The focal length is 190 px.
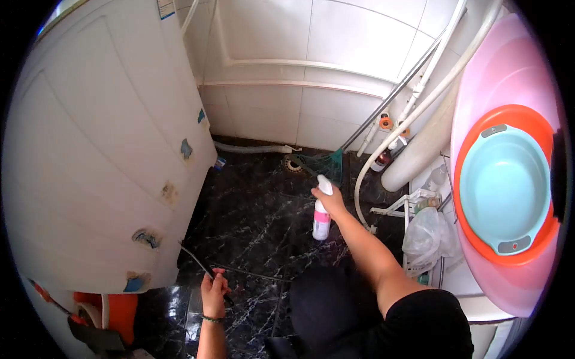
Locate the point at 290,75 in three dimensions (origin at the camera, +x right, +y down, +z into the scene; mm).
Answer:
(18, -325, 540)

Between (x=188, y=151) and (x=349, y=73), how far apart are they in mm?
572

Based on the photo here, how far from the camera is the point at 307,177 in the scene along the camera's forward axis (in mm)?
817

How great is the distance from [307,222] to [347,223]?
264 millimetres

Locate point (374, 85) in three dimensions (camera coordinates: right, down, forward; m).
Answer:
(0.297, -0.295, 0.508)

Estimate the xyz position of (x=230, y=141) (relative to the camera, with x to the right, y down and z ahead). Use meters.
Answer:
(-0.267, -0.163, 0.870)

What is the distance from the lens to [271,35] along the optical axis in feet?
1.390

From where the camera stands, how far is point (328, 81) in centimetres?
54.4

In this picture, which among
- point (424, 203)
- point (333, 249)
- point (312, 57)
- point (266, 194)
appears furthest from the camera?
point (266, 194)

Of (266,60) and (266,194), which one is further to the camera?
(266,194)

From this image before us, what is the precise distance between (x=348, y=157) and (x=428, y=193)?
1.361 feet

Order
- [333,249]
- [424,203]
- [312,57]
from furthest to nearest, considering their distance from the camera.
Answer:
[333,249] > [424,203] > [312,57]

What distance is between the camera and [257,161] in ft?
2.789

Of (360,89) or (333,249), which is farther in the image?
(333,249)

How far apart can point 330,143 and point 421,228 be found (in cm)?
53.5

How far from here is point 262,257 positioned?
63.3 centimetres

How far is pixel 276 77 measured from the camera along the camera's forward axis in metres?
0.555

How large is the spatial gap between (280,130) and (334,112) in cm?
24.8

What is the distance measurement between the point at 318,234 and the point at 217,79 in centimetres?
62.0

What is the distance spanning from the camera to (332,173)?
2.545 feet

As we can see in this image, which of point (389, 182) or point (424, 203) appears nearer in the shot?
point (424, 203)

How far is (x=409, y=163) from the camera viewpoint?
0.562m

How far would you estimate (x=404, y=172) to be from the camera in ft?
1.997
